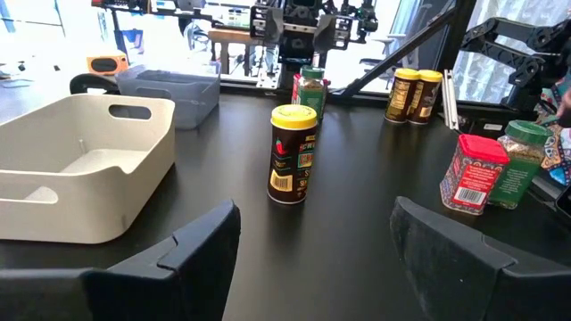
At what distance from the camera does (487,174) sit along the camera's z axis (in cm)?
33.6

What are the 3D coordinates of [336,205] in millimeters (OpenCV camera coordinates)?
(64, 56, 384)

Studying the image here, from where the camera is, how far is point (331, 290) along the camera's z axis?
0.27 m

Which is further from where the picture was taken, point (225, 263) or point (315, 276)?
point (315, 276)

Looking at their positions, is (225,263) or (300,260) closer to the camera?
(225,263)

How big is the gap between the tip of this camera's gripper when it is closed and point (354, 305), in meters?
0.19

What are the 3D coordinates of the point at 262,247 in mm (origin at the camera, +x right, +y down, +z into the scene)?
(-27, 90, 309)

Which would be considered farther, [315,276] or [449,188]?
[449,188]

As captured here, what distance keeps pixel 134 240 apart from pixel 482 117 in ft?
2.59

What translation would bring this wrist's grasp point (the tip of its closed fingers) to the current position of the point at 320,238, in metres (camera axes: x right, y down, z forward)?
(0.027, 0.066, 0.219)

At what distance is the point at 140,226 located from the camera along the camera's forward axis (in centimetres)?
31.7

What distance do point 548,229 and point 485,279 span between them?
420 mm

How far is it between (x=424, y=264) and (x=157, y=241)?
0.934ft

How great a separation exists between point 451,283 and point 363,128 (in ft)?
1.83

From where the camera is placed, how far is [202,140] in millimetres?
504

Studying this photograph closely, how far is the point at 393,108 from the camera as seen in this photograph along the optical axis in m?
0.66

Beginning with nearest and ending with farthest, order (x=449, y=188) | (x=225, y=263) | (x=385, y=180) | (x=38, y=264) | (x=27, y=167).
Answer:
(x=225, y=263) → (x=38, y=264) → (x=27, y=167) → (x=449, y=188) → (x=385, y=180)

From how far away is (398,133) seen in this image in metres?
0.61

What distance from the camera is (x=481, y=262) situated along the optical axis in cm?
6.2

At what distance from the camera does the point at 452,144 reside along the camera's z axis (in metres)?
0.58

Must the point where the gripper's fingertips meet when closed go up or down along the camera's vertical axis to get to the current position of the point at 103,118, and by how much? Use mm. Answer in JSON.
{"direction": "up", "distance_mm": 82}

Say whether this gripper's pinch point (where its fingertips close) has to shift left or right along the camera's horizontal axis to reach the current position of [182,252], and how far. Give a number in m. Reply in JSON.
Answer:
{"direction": "left", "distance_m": 0.034}

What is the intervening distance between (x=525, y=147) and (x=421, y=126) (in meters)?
0.31

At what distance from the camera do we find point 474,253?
0.212ft

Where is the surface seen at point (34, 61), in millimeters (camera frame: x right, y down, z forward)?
(-724, -289, 814)

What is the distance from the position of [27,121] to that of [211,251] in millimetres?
371

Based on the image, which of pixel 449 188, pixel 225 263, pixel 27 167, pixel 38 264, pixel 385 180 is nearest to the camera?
pixel 225 263
